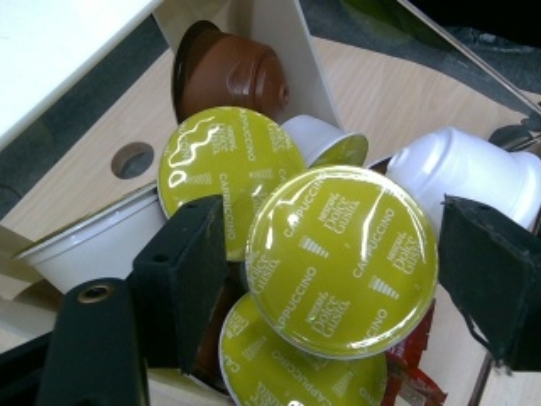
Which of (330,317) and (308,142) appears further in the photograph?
(308,142)

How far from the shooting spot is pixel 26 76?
0.09m

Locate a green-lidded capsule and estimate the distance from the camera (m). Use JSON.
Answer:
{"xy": [340, 257], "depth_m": 0.086}

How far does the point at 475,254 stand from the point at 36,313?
0.12 metres

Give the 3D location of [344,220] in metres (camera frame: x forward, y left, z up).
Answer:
(0.088, -0.018, -0.004)

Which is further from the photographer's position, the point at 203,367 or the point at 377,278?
the point at 203,367

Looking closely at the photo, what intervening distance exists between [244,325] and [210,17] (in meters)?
0.12

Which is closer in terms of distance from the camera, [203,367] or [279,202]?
[279,202]

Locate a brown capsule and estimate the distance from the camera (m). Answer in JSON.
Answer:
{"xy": [232, 71], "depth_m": 0.133}

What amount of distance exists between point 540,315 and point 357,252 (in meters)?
0.04

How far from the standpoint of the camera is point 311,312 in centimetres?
8.4

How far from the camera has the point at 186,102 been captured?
5.32 inches

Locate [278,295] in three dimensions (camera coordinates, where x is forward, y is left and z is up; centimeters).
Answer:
(8.6, -0.2, -2.2)

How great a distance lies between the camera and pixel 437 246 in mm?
87

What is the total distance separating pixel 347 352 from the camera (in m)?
0.08

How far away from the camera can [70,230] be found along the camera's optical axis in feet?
0.35

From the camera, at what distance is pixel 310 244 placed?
88mm

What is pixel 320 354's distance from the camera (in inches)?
3.22

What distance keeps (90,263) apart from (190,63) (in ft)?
0.25
